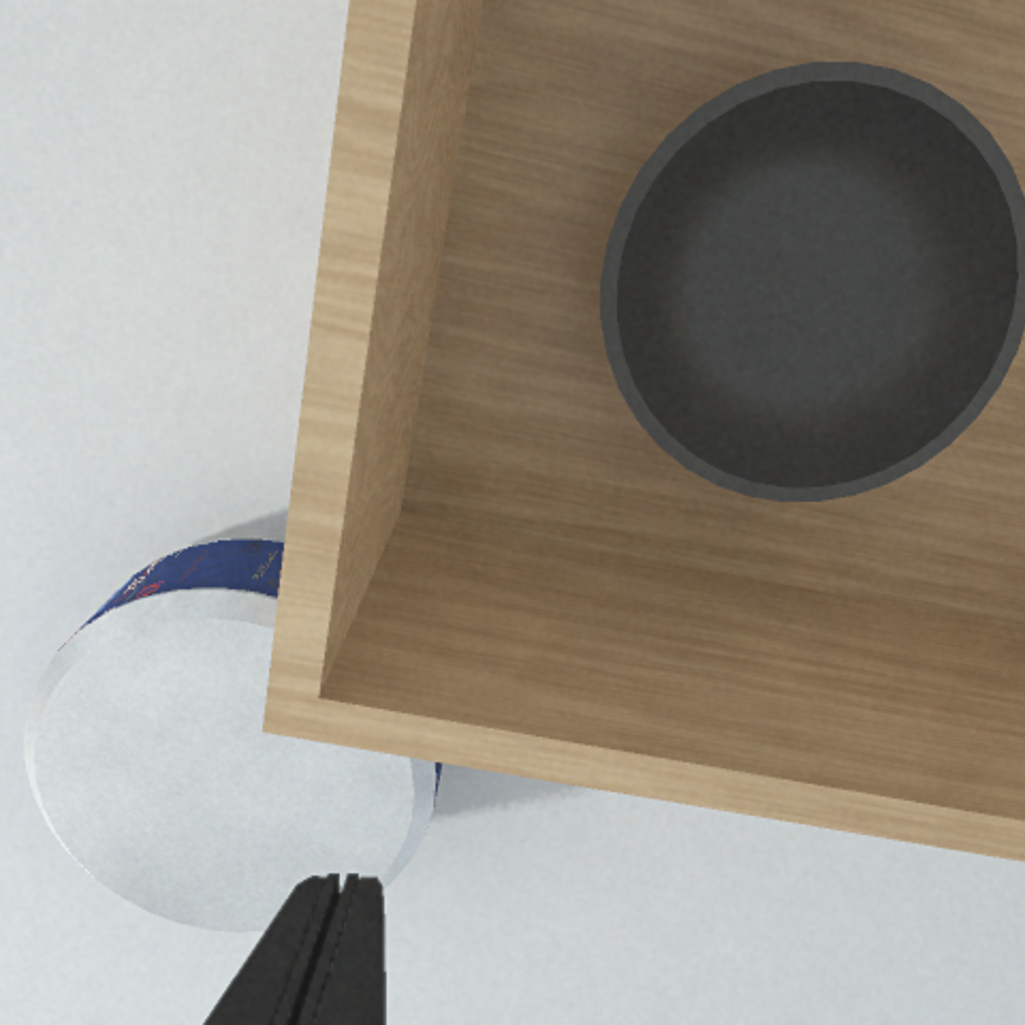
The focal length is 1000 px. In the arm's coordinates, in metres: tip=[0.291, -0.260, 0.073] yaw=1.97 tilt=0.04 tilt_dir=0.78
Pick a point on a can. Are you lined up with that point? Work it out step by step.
Can: at (197, 754)
Where the gripper would land: (473, 454)
Gap right in the picture ~ -0.054 m
Gap up in the picture ~ -0.054 m
Picture right, in the arm's axes = (cos(yaw), sin(yaw)) = (cos(1.97), sin(1.97)) = (-0.389, 0.921)
Picture up, in the arm's axes = (-sin(yaw), cos(yaw)) = (-0.921, -0.389)
Move = gap right * picture right + gap up * picture up = -0.054 * (-0.389, 0.921) + (-0.054) * (-0.921, -0.389) = (0.071, -0.029) m
New position = tip + move = (0.291, -0.260) + (0.071, -0.029) = (0.362, -0.289) m
Distance to move = sqrt(0.071**2 + (-0.029)**2) = 0.077 m
Lined up (within 0.02 m)? 0.077 >= 0.02, so no
